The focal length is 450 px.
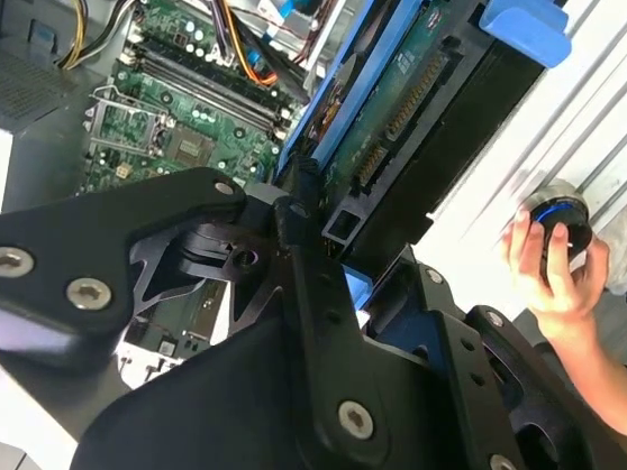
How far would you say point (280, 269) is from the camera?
0.096 metres

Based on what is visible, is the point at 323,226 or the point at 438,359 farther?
the point at 323,226

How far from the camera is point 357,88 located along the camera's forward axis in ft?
0.446

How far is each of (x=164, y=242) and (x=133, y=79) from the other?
1.216 ft

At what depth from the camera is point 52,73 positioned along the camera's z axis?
1.236 ft

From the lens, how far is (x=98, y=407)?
0.206 ft

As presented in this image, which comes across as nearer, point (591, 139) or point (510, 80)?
point (510, 80)

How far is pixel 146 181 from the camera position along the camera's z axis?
96 mm

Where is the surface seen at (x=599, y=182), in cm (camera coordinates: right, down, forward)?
(30.4, -5.6, 47.0)

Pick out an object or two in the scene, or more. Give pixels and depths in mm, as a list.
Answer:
- disk (403,128): 108 mm
- round black knob (579,233): 441 mm

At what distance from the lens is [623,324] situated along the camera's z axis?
5.485 feet

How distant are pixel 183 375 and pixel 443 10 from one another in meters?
0.097

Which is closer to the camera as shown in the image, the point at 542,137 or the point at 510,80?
the point at 510,80

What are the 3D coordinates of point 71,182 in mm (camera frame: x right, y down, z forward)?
(-247, -54, 449)

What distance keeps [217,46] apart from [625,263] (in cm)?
74.6

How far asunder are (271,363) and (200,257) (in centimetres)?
4.5

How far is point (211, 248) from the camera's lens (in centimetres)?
11.0

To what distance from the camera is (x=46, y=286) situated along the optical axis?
6.4 centimetres
